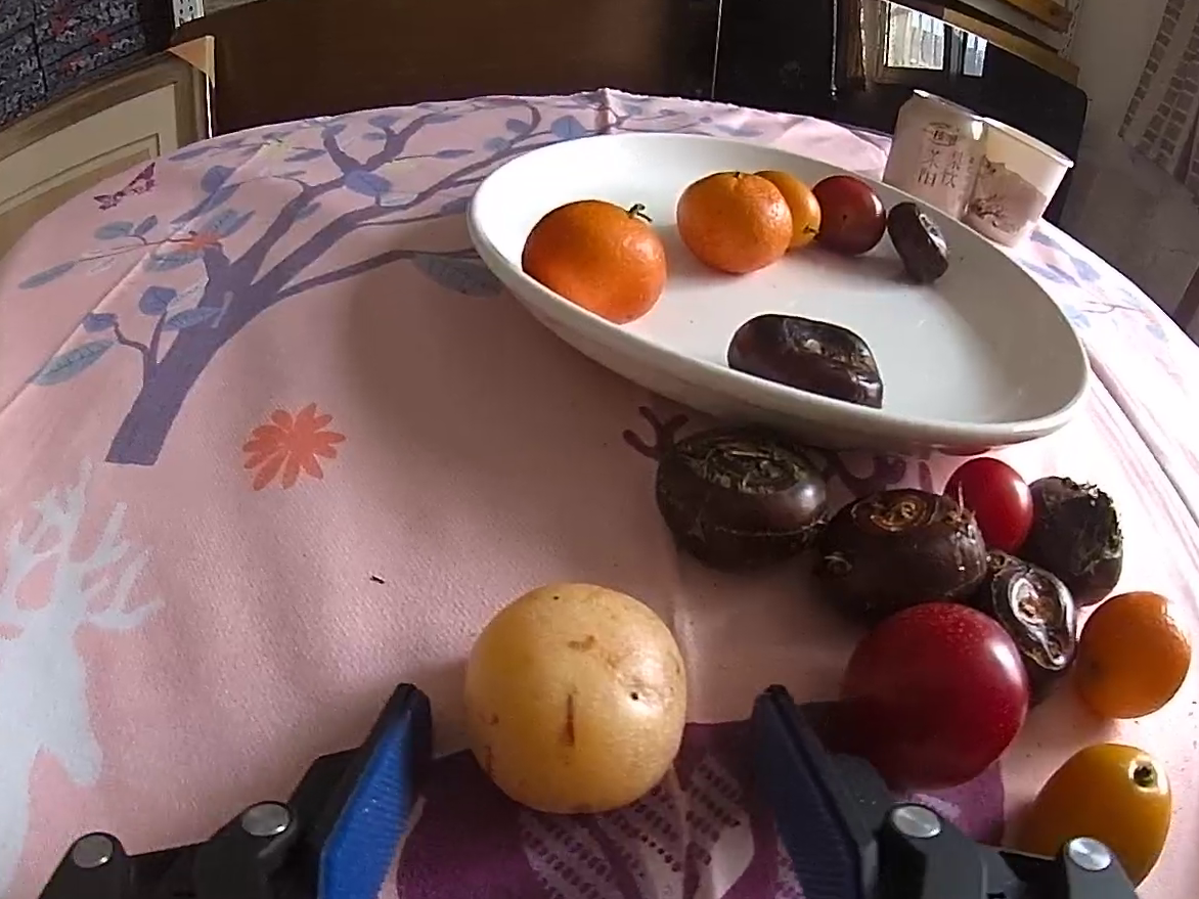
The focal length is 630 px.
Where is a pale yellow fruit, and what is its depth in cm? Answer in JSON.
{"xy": [577, 683], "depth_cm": 9.8}
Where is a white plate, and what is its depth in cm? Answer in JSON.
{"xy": [981, 360], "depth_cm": 21.9}
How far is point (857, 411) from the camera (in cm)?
13.7
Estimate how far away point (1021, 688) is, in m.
0.10
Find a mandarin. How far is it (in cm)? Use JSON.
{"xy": [594, 254], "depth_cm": 17.1}
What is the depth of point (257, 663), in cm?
12.7
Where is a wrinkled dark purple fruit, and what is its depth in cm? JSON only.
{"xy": [793, 351], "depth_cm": 16.0}
